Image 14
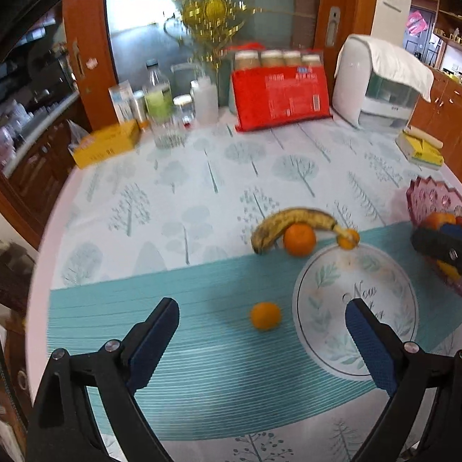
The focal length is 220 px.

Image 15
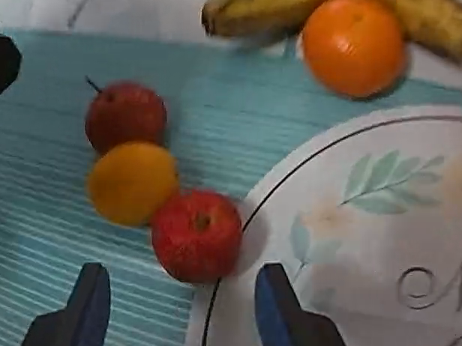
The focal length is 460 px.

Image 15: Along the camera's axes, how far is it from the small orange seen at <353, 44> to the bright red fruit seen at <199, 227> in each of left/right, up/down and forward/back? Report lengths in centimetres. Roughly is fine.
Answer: left 6cm, then down 7cm, then back 2cm
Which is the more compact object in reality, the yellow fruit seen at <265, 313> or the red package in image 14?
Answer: the yellow fruit
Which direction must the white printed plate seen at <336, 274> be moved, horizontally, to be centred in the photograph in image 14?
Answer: left
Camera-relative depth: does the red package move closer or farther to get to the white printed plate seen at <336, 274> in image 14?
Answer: closer
